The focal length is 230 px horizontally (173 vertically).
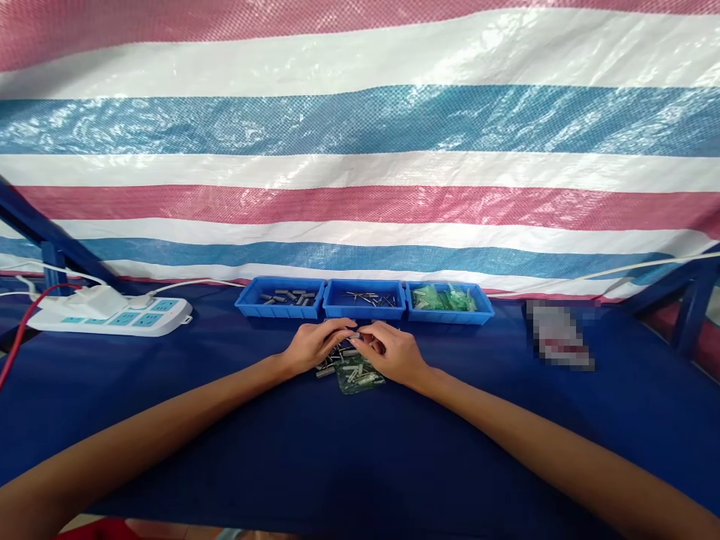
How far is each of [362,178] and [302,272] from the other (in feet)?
0.853

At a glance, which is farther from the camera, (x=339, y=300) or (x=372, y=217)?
(x=339, y=300)

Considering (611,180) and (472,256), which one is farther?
(472,256)

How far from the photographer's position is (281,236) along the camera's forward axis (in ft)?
1.353

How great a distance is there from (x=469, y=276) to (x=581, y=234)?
0.186 meters

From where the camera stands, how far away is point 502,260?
0.419m

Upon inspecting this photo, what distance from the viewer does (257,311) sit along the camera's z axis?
428 millimetres

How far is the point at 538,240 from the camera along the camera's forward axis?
37.9 cm

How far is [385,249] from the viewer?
419 millimetres

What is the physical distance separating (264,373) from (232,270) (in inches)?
11.55

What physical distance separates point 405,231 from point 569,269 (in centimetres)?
31.7

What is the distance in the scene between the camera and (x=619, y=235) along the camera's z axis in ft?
1.214

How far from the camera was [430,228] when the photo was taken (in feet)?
1.252

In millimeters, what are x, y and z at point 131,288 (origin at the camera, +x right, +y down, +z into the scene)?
(-539, 59, 557)

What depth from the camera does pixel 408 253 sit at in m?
0.423

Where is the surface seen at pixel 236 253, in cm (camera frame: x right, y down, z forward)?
(-23.1, -4.0, 44.1)

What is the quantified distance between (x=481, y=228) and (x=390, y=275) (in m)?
0.193

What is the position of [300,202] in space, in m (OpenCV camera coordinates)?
(-0.088, -0.132, 0.348)

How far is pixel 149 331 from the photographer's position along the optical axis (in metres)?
0.395

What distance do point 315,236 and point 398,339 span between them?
0.258 metres

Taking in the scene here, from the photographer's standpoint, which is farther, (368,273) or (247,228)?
(368,273)
